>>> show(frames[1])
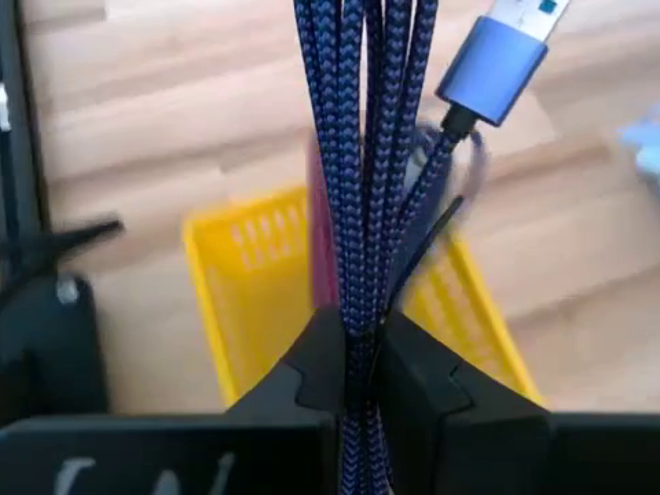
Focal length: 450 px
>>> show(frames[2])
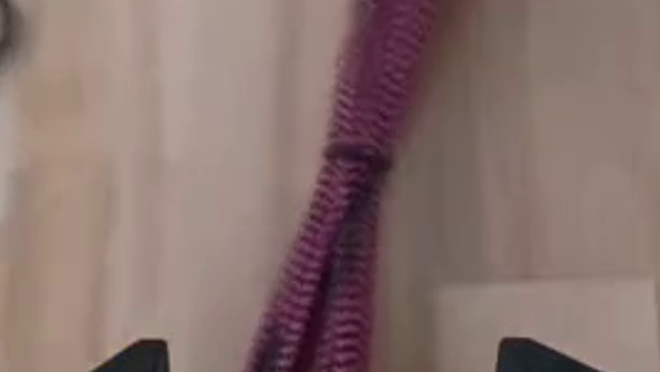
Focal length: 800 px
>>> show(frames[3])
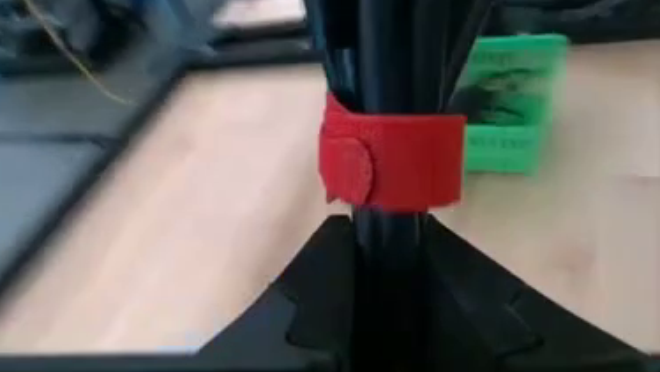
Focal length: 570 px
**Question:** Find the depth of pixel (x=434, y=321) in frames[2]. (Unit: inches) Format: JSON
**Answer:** {"value_in": 6.1}

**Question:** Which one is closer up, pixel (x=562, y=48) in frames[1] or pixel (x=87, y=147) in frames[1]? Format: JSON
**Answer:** {"value": "pixel (x=87, y=147) in frames[1]"}

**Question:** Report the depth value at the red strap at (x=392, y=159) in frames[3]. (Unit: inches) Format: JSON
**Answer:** {"value_in": 3.1}

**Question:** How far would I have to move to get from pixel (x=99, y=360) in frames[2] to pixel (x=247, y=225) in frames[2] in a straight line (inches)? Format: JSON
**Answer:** {"value_in": 1.7}

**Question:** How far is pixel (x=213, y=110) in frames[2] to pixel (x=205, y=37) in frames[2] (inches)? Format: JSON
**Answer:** {"value_in": 0.7}

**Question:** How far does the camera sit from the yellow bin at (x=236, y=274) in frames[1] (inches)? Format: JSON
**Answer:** {"value_in": 9.1}

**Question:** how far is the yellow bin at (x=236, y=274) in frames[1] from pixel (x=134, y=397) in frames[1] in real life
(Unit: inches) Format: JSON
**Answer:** {"value_in": 3.2}

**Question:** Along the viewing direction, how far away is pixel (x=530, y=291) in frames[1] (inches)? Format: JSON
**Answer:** {"value_in": 9.7}

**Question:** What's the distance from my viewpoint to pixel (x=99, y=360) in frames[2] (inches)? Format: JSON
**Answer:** {"value_in": 6.4}

